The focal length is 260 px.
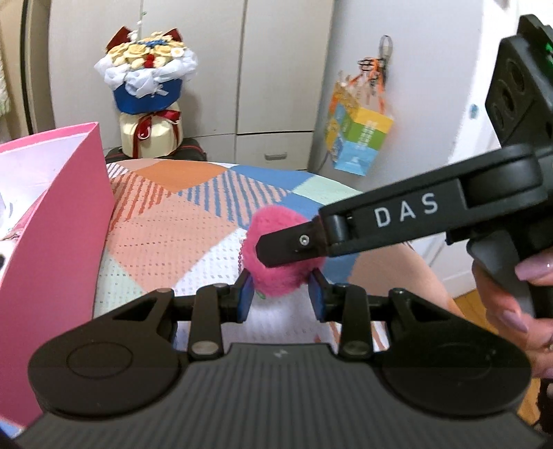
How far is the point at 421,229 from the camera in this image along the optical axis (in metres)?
0.069

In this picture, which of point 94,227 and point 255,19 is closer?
point 94,227

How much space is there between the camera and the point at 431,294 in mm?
240

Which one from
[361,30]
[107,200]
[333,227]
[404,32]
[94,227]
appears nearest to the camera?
[333,227]

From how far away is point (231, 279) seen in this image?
0.223 metres

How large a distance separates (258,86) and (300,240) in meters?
0.893

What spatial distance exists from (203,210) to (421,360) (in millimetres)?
289

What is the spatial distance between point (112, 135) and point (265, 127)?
594mm

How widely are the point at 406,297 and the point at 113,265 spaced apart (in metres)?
0.251

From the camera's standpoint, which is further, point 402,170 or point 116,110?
point 116,110

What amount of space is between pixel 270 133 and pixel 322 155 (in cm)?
25.5

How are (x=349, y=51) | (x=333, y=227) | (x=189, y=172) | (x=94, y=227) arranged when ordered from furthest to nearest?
(x=349, y=51), (x=189, y=172), (x=94, y=227), (x=333, y=227)

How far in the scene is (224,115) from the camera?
2.942 feet

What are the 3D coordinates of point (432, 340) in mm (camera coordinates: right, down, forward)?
(43, 35, 56)

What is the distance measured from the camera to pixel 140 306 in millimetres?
81

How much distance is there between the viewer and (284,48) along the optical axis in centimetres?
81.5

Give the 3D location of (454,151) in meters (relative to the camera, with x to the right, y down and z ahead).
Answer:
(0.398, -0.139, 0.473)

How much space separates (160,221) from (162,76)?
0.437m

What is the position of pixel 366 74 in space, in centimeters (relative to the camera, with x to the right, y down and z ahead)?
(26.0, -41.4, 65.8)

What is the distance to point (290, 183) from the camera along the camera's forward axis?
404 mm

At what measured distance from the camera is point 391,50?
594mm

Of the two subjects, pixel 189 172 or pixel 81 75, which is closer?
pixel 189 172

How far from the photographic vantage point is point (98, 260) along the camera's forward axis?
20.6 cm
